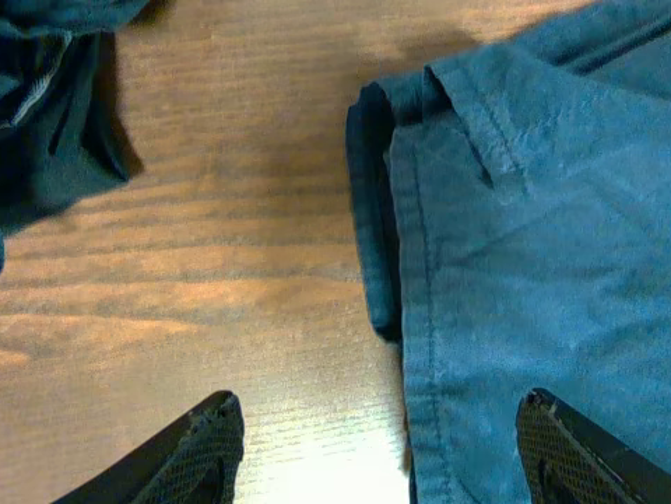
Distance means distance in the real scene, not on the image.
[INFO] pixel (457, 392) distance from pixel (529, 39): 173 mm.
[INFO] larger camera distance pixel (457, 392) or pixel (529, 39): Pixel (529, 39).
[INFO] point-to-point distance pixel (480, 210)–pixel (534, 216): 26 mm.
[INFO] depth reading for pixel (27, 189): 195 mm.
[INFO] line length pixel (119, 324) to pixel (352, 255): 110 mm.
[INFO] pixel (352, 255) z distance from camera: 215 mm.
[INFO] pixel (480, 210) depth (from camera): 189 mm.
